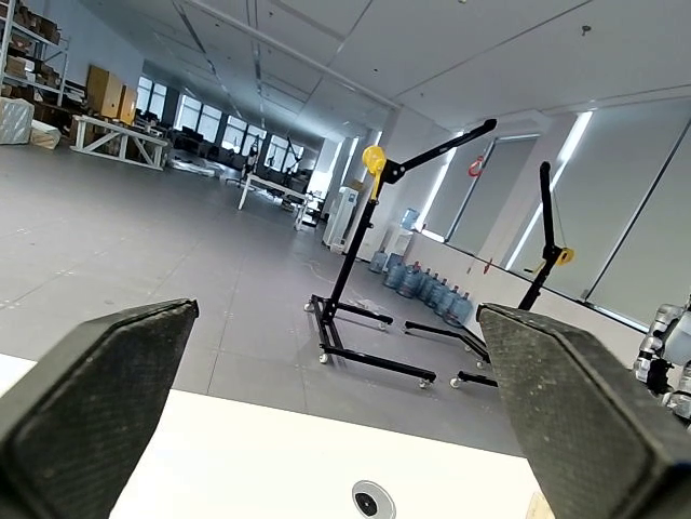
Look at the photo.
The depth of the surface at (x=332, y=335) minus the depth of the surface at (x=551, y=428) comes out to 233.2 cm.
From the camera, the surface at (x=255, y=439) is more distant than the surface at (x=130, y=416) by 34.6 cm.
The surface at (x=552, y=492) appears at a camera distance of 6.5 cm.
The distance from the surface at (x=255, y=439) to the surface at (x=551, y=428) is 41.5 cm.
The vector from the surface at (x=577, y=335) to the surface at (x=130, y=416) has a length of 9.2 cm.
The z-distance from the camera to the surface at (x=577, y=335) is 6.6 cm.
